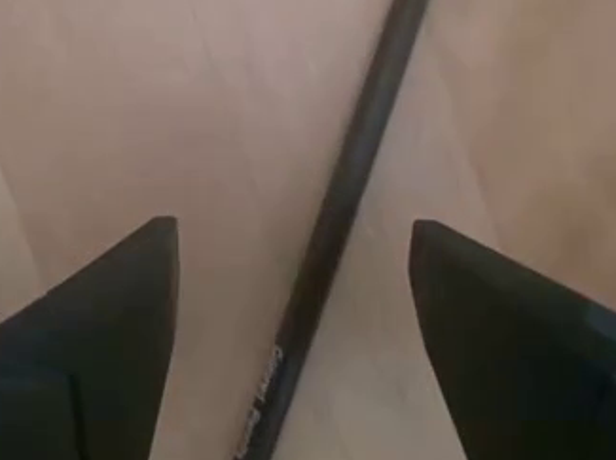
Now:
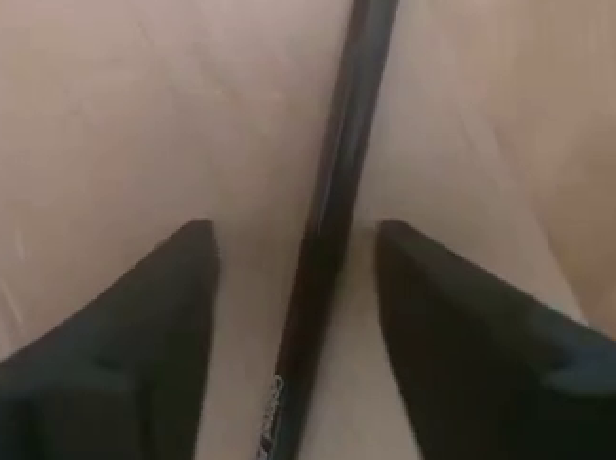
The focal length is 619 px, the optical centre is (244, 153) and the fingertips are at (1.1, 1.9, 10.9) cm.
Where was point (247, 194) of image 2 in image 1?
[272, 188]
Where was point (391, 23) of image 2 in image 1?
[405, 66]
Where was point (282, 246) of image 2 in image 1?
[291, 236]
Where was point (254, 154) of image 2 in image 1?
[281, 155]
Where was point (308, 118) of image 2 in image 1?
[330, 133]
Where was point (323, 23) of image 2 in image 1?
[351, 58]
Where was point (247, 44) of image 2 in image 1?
[288, 66]
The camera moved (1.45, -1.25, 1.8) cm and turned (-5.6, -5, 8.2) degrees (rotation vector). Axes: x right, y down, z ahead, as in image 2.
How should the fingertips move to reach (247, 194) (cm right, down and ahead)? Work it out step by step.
Match in image 1: (272, 188)
Lens distortion: small
Corrected for the turn = (272, 188) rotated by (5.6, 5, -8.2) degrees = (327, 119)
Shift in x = 327 − 247 = 80 px
Pixels from centre = 327 − 244 = 83 px
Depth = (focal length × move right − pixels from centre × move ahead) / shift = (619 × 1.45 − 83 × 1.8) / 80 = (897.55 − 149.4) / 80 = 748.15 / 80 = 9.4 cm
Right of the camera = (x − centre x) × depth / focal length = (247 − 244) × 9.4 / 619 = 0.0 cm
Down from the camera = (y − centre y) × depth / focal length = (194 − 153) × 9.4 / 619 = 0.6 cm
From the fingertips = (right, down, depth) − fingertips = (0.0, 0.6, 9.4) − (1.1, 1.9, 10.9) = (-1.1, -1.3, -1.5) cm
Between the fingers? maybe
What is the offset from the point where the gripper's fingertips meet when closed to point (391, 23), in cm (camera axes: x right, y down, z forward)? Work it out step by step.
Match in image 1: (405, 66)
Lens distortion: small
Corrected for the turn = (405, 66) rotated by (5.6, 5, -8.2) degrees = (449, -27)
Shift in x = 449 − 391 = 58 px
Pixels from centre = 449 − 244 = 205 px
Depth = (focal length × move right − pixels from centre × move ahead) / shift = (619 × 1.45 − 205 × 1.8) / 58 = (897.55 − 369) / 58 = 528.55 / 58 = 9.1 cm
Right of the camera = (x − centre x) × depth / focal length = (391 − 244) × 9.1 / 619 = 2.2 cm
Down from the camera = (y − centre y) × depth / focal length = (23 − 153) × 9.1 / 619 = -1.9 cm
From the fingertips = (right, down, depth) − fingertips = (2.2, -1.9, 9.1) − (1.1, 1.9, 10.9) = (1.1, -3.8, -1.8) cm
Between the fingers? no
